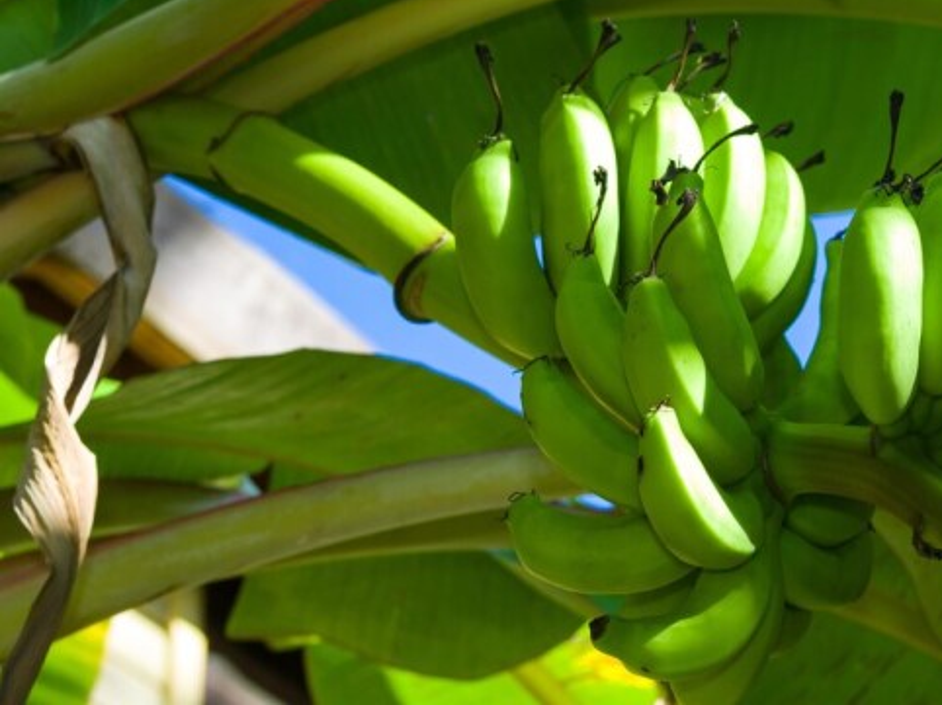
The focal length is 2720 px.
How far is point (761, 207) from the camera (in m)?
1.58
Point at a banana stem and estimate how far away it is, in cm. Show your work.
Location: (317, 200)
Opposite edges: (157, 102), (516, 360)
Size in the image = √((516 − 157)² + (360 − 102)²) = 442 px
True size ≈ 28.0 cm
Depth = focal length × true size / size in the image = 2720 × 28.0 / 442 = 172.3 cm
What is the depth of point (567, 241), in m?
1.55
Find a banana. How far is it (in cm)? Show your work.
Location: (880, 305)
Opposite edges: (880, 424), (882, 186)
Size in the image = √((882 − 880)² + (424 − 186)²) = 238 px
True size ≈ 12.3 cm
Depth = focal length × true size / size in the image = 2720 × 12.3 / 238 = 140.6 cm
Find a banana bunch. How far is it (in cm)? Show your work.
Location: (657, 370)
Opposite edges: (604, 30), (722, 698)
Size in the image = √((722 − 604)² + (698 − 30)²) = 678 px
True size ≈ 37.2 cm
Depth = focal length × true size / size in the image = 2720 × 37.2 / 678 = 149.2 cm
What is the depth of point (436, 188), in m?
2.10
